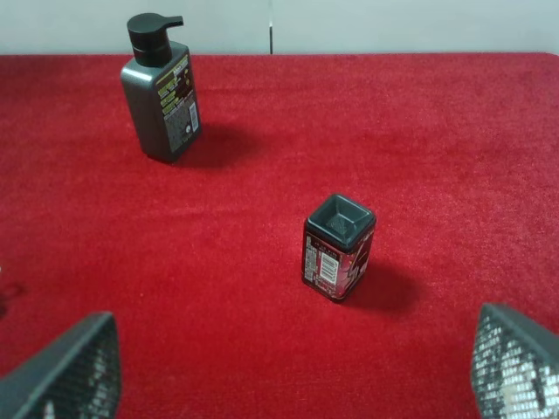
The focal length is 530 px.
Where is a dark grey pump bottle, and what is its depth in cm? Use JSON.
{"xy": [158, 80], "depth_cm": 46.6}
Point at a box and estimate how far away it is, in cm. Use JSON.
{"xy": [341, 227], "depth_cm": 39.1}
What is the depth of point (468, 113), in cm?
59.2
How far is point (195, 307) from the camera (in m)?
0.428
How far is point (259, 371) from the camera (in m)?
0.395
